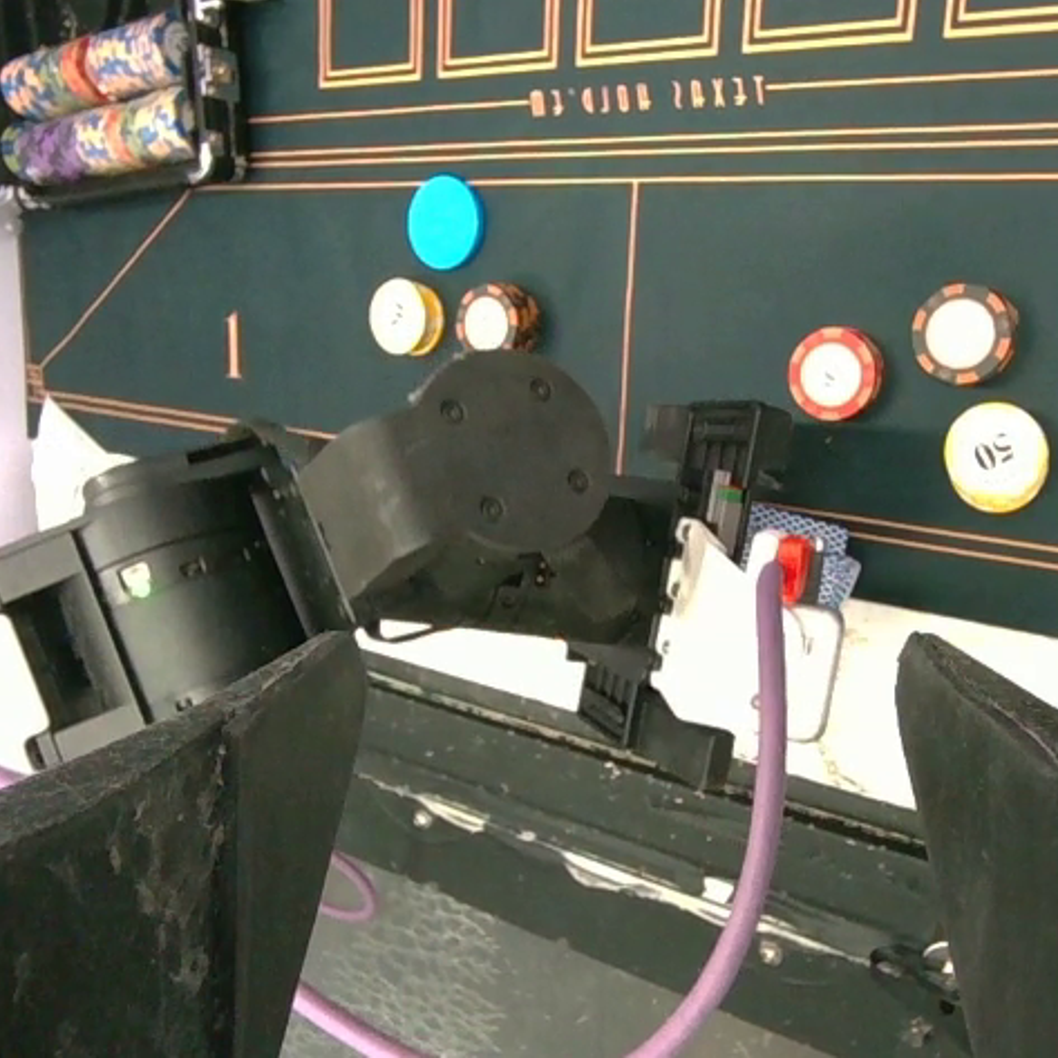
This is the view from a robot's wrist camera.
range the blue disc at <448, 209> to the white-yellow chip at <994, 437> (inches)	13
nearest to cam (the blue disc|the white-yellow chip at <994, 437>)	white-yellow chip
